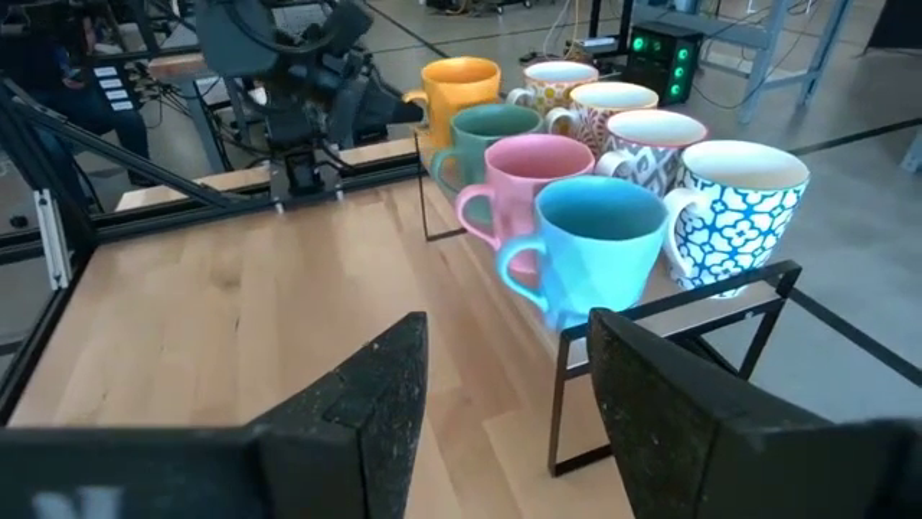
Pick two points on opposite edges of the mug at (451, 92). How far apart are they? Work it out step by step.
Actual size ≈ 9.3 cm
Opposite edges: (428, 114), (487, 59)
Size in the image = √((487 - 428)² + (114 - 59)²) = 81 px
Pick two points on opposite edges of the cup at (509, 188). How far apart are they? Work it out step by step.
Actual size ≈ 11.8 cm
Opposite edges: (469, 231), (561, 136)
Size in the image = √((561 - 469)² + (231 - 136)²) = 132 px
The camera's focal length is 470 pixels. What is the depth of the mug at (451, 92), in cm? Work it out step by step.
Distance from the camera = focal length · actual size / size in the image = 470 · 9.3 / 81 = 54.0 cm
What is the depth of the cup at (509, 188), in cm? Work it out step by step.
Distance from the camera = focal length · actual size / size in the image = 470 · 11.8 / 132 = 42.0 cm
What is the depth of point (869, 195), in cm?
218.7
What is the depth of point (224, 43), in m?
0.372
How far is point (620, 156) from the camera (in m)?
0.385
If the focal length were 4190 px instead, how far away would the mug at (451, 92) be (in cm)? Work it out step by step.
Distance from the camera = focal length · actual size / size in the image = 4190 · 9.3 / 81 = 481.1 cm
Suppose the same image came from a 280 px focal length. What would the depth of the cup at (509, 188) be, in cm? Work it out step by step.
Distance from the camera = focal length · actual size / size in the image = 280 · 11.8 / 132 = 25.0 cm
